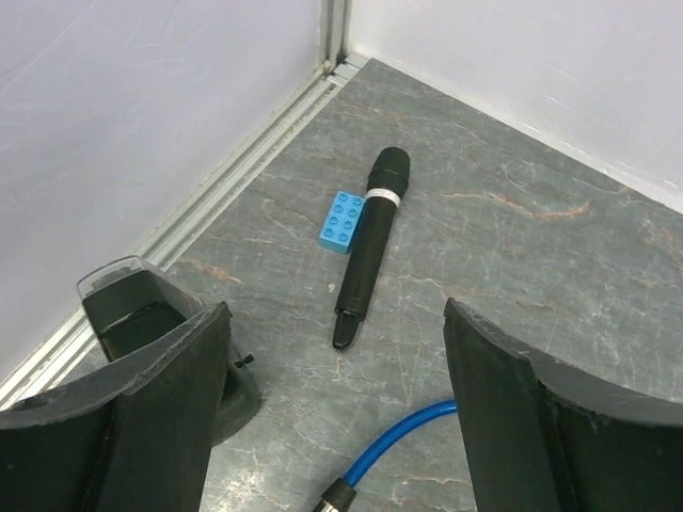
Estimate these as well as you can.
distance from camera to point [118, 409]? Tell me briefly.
The z-distance from the camera to point [118, 409] is 7.4 cm.
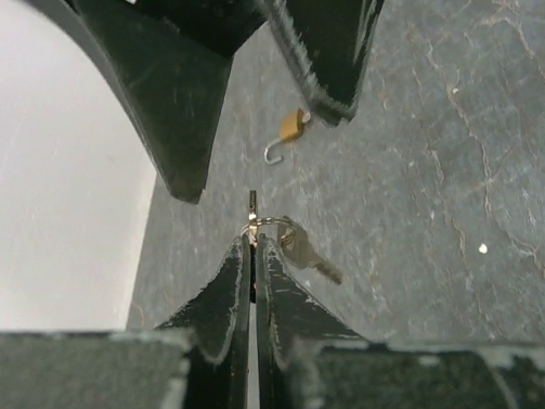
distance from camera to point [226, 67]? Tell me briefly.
The z-distance from the camera to point [226, 67] is 21.1 cm.
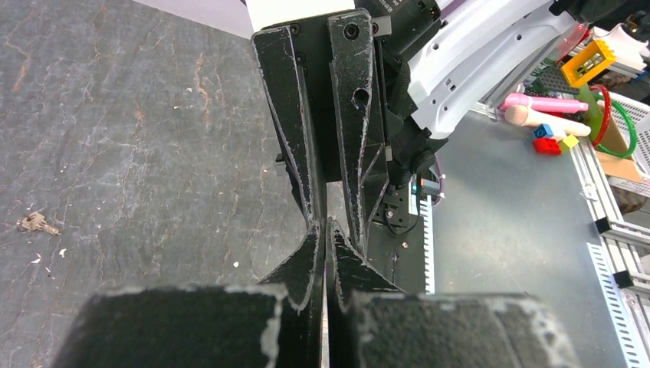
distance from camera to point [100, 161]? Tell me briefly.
The z-distance from the camera to point [100, 161] is 46.6 cm.
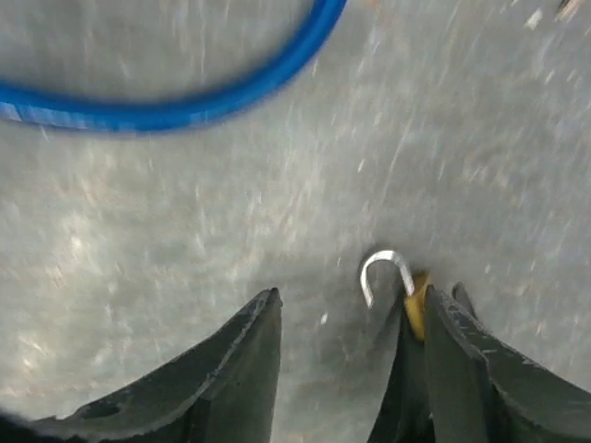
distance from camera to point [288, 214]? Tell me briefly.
The z-distance from the camera to point [288, 214] is 29.7 cm.
